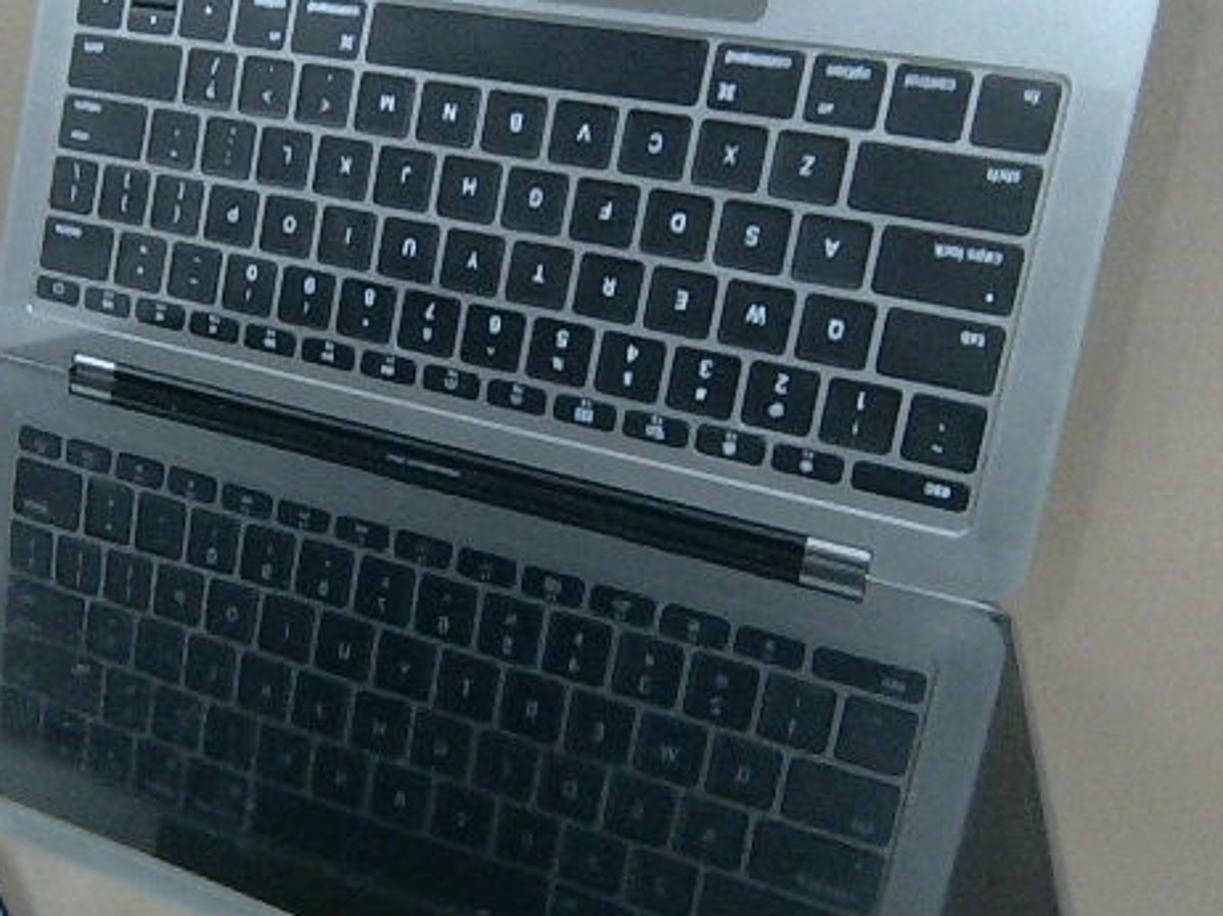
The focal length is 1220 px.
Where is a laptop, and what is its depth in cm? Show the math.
Position in the image: (570, 154)
Edges: (5, 246), (1062, 405)
Span in pixels = sqrt((1062 - 5)^2 + (405 - 246)^2) = 1069 px
Actual span: about 30.5 cm
Depth = focal length * actual span / span in pixels = 1220 * 30.5 / 1069 = 34.8 cm
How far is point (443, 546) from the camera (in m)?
0.283
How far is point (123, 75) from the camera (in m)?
0.368
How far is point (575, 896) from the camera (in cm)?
16.4
